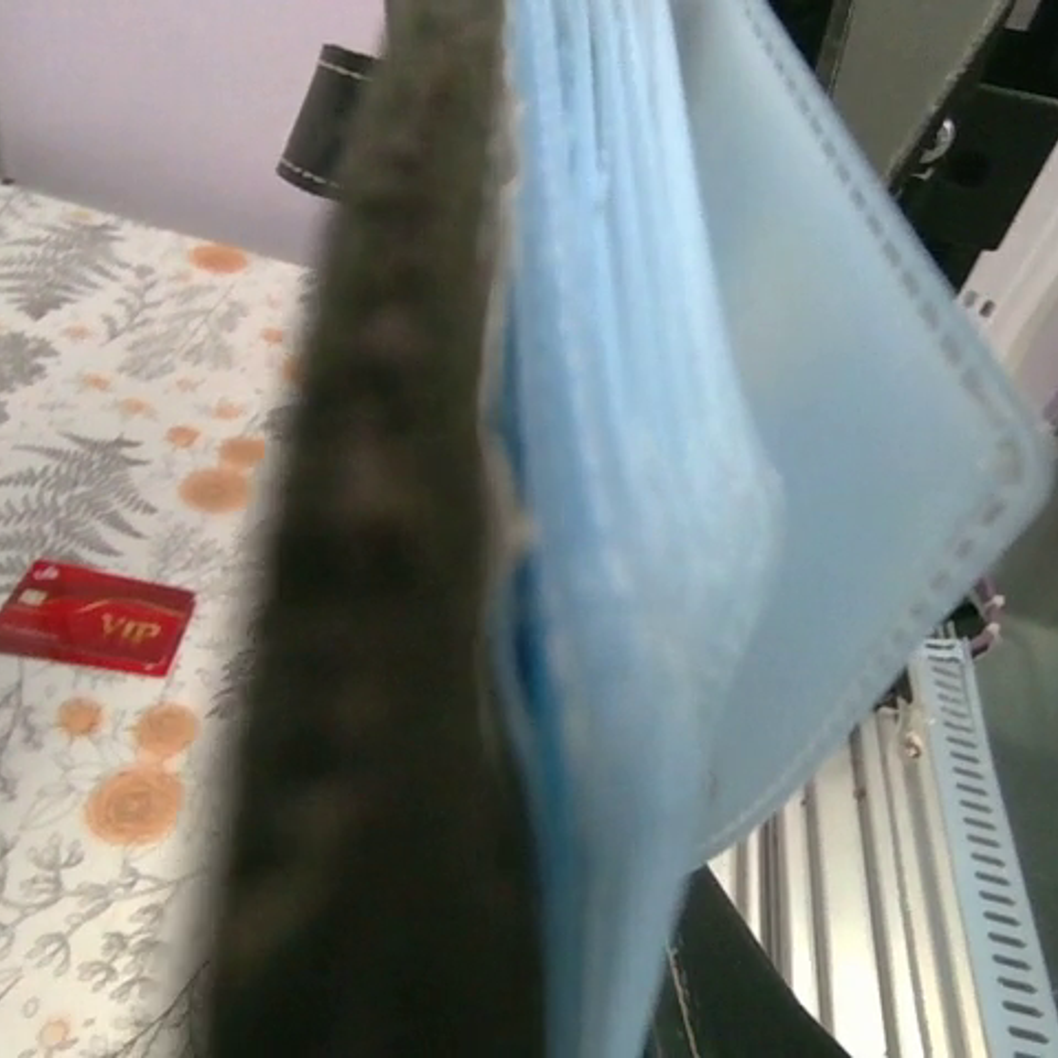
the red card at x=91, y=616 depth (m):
0.49
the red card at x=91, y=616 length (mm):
89
